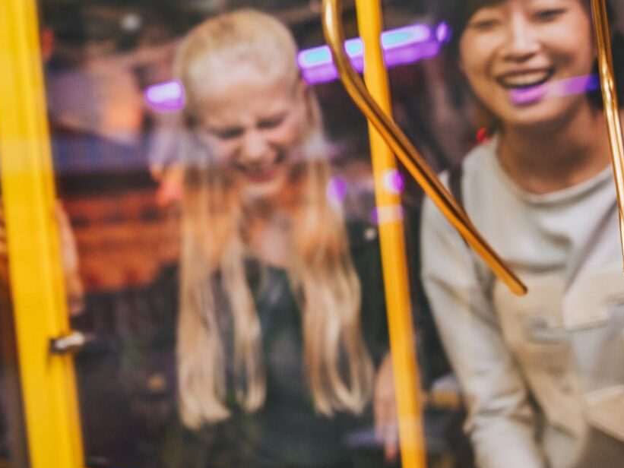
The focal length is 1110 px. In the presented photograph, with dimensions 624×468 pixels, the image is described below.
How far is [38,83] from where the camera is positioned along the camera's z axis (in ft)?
6.94

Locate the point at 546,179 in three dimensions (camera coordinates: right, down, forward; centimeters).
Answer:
(32, -8, 159)

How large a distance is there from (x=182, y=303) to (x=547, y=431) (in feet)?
2.32

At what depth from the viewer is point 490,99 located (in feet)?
5.32

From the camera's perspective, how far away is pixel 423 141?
1.66 metres

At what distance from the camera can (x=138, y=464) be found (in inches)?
80.8

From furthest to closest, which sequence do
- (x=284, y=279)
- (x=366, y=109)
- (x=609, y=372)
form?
(x=284, y=279) → (x=609, y=372) → (x=366, y=109)

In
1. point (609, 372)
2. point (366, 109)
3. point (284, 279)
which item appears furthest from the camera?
point (284, 279)

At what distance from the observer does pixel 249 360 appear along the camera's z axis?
6.31 ft

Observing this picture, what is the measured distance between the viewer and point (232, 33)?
1897 millimetres

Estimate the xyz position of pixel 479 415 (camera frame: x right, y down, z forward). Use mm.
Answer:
(240, 264, 1648)

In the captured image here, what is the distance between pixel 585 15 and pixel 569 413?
544 millimetres

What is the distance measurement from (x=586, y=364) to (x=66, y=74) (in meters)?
1.11

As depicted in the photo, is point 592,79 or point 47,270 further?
point 47,270

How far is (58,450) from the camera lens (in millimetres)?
2153

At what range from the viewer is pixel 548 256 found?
1.59 m

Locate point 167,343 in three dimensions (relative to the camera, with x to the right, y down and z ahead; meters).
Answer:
(-0.27, 0.20, 2.02)

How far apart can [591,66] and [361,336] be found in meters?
0.53

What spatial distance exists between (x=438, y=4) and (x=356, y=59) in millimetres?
148

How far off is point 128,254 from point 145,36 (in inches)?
15.9

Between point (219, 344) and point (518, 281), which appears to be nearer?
point (518, 281)

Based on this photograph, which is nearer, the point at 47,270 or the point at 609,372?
the point at 609,372

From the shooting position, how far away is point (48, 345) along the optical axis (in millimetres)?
2118
